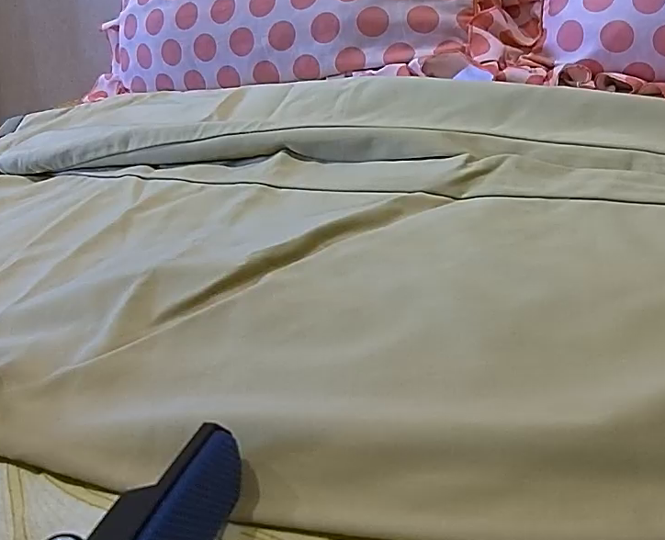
Q: Estimate how far from the lens the spot at (x=84, y=84) is.
A: It's roughly 78.4 centimeters from the lens.
Q: What is the depth value of the spot at (x=161, y=8)?
A: The camera is 54.2 centimeters from the spot at (x=161, y=8).
Q: Range to the spot at (x=395, y=91)?
A: Around 37.5 centimeters.
Q: The spot at (x=84, y=84) and the spot at (x=538, y=120): distance?
A: Looks like 72.9 centimeters.
Q: I'd like the distance from the camera to the spot at (x=114, y=195).
A: Maybe 29.7 centimeters.
Q: distance camera the spot at (x=225, y=164)
A: 31.2 centimeters, roughly.
Q: Could you estimate how far the spot at (x=189, y=51) is from the camera?
A: Roughly 54.5 centimeters from the viewpoint.
